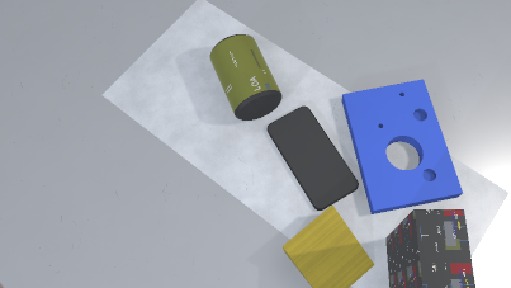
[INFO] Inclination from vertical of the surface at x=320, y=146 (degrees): 90
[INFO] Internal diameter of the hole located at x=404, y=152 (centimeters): 5.1
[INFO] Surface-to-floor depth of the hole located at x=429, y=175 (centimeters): 0.9
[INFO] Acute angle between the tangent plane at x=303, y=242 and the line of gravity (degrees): 60
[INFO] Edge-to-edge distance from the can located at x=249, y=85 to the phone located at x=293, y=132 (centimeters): 1.4
